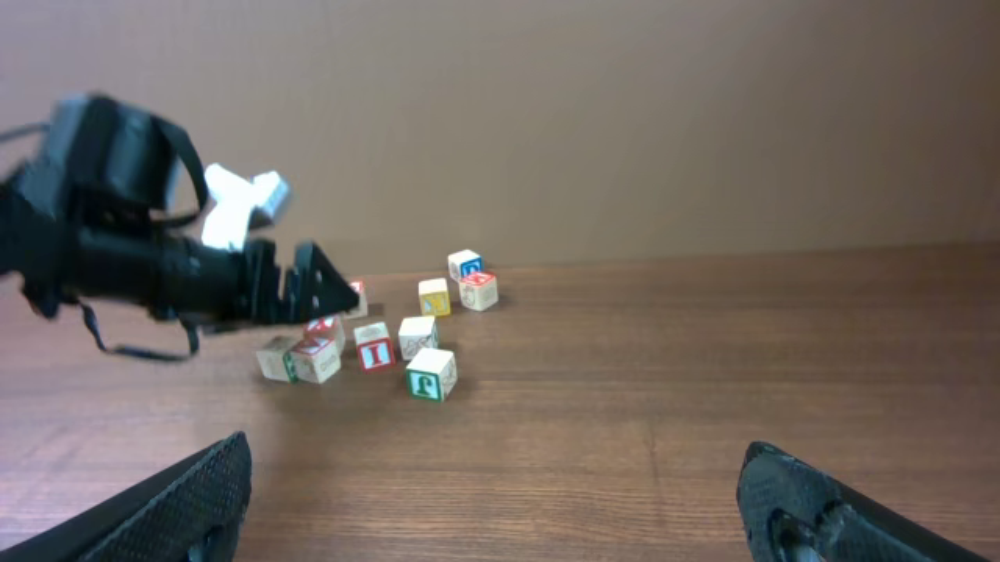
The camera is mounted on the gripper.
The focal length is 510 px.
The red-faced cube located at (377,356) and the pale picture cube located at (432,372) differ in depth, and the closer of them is the pale picture cube.
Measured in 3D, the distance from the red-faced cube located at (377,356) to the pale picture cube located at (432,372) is 0.083 m.
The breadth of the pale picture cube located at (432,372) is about 0.040 m.
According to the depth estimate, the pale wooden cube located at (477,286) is 0.532 m from the camera.
